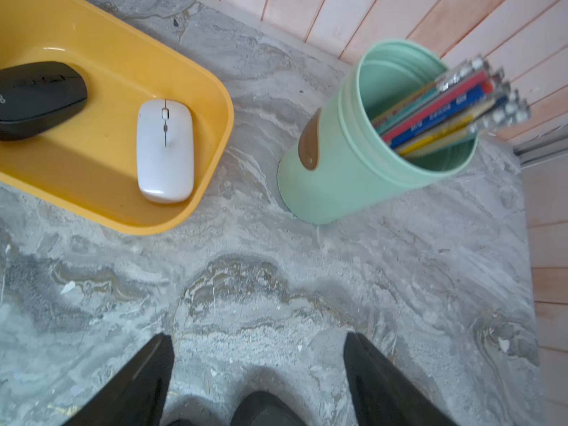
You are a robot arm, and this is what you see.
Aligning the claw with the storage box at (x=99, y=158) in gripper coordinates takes 173 mm to the left and 20 mm up.
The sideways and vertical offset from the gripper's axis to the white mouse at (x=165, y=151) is 101 mm to the left and 28 mm up.
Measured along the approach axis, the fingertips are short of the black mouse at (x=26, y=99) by 175 mm.
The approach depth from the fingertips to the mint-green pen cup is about 142 mm.
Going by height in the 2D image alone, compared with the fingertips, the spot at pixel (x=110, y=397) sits lower.
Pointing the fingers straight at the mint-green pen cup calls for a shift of 69 mm to the right and 17 mm up.
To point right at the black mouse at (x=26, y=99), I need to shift 219 mm to the left and 75 mm up.
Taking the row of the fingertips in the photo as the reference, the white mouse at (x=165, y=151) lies above it.
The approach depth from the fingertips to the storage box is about 186 mm.
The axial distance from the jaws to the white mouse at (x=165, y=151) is 183 mm.
